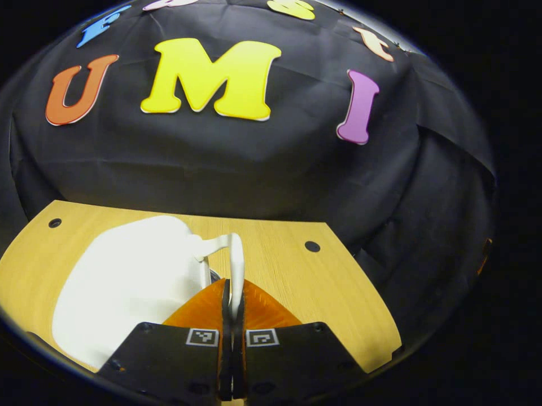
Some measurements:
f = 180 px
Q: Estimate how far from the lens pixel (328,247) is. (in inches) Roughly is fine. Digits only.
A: 22
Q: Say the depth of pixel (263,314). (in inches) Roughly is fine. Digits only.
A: 3
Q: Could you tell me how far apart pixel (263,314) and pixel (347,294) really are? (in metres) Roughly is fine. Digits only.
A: 0.43
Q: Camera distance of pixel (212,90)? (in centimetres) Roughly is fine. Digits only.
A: 34
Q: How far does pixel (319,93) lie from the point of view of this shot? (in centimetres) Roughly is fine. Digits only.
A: 41
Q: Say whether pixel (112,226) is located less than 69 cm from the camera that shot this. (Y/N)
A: Y.
